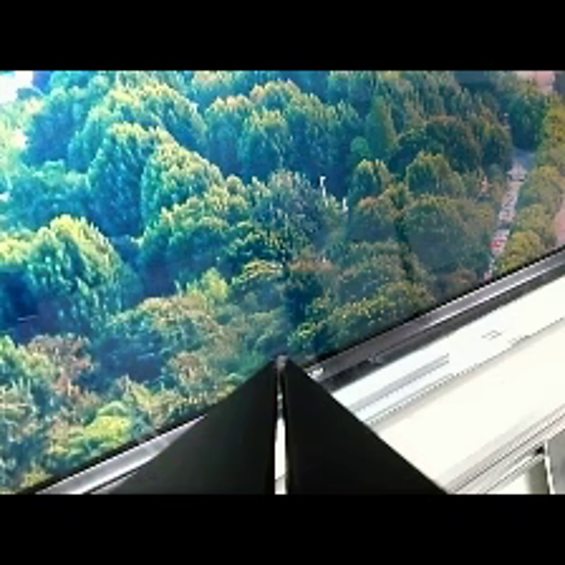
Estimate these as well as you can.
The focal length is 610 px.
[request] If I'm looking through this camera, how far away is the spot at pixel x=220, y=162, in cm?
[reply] 35.4 centimeters.
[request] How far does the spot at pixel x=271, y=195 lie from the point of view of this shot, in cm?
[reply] 37.4 centimeters.
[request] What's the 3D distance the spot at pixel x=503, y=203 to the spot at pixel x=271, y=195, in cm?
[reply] 22.0 centimeters.
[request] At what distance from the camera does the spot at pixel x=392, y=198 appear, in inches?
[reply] 16.7 inches.
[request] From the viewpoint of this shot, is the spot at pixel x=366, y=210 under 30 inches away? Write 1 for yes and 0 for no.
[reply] 1
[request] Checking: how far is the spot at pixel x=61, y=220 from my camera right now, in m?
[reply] 0.311 meters.
